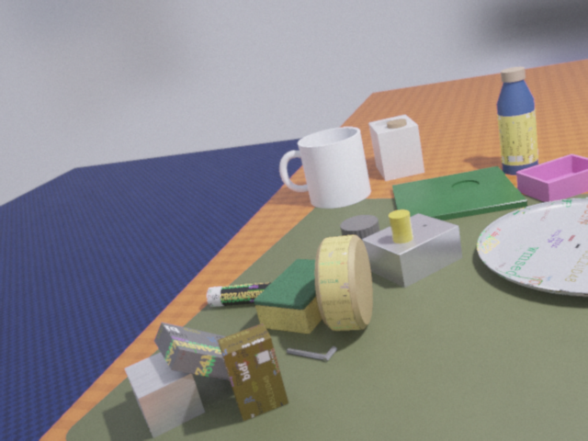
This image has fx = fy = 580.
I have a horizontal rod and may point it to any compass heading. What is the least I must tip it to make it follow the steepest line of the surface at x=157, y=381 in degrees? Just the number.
0
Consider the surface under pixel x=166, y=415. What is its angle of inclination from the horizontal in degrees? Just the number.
90
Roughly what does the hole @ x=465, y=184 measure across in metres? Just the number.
0.04
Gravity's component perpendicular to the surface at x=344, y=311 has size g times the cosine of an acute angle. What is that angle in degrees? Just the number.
83
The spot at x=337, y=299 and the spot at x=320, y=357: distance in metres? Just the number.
0.05
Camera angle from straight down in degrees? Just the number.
69
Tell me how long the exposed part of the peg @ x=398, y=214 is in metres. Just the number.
0.03
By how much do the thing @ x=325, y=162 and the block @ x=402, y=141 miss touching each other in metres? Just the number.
0.03
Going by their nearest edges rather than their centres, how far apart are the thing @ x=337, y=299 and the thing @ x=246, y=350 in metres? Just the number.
0.06
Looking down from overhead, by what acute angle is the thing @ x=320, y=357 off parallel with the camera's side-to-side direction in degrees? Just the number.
32
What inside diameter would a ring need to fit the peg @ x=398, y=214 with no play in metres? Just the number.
0.02
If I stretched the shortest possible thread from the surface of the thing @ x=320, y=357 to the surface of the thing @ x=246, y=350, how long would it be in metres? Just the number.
0.04
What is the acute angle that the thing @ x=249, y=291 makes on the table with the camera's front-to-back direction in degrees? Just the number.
72
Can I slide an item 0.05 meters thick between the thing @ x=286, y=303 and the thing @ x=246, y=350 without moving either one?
yep
